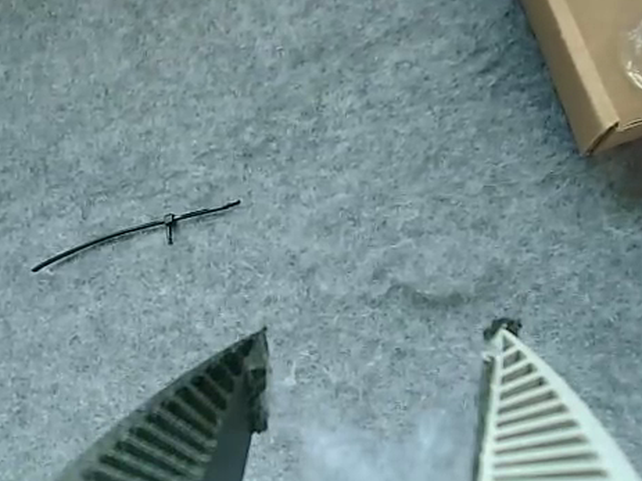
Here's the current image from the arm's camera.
the depth at the spot at pixel <402, 210>?
A. 14.6 inches
B. 10.2 inches
C. 7.2 inches
D. 5.0 inches
-> B
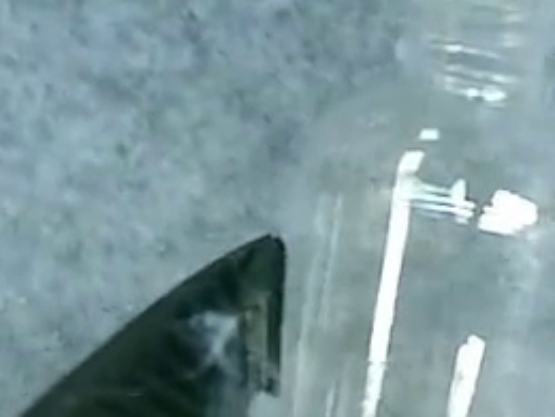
the depth at the spot at pixel <494, 37>?
A. 1.1 inches
B. 5.3 inches
C. 2.5 inches
-> B
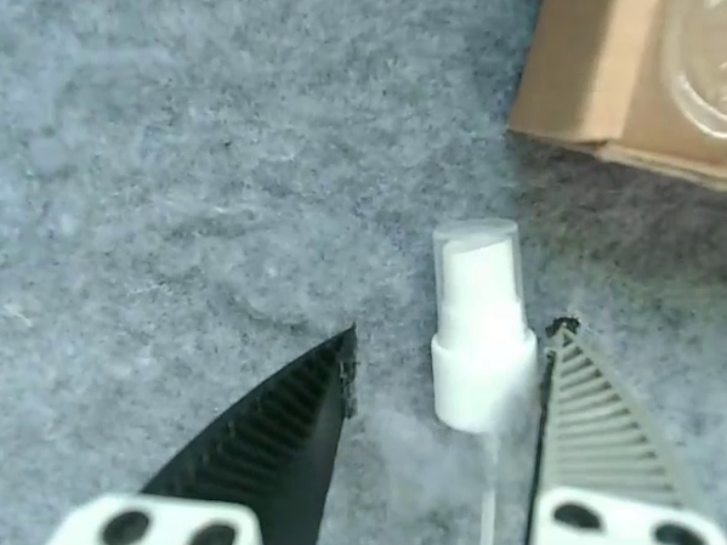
the depth at the spot at pixel <592, 250>?
A. 2.1 inches
B. 1.0 inches
C. 4.7 inches
D. 10.2 inches
-> C
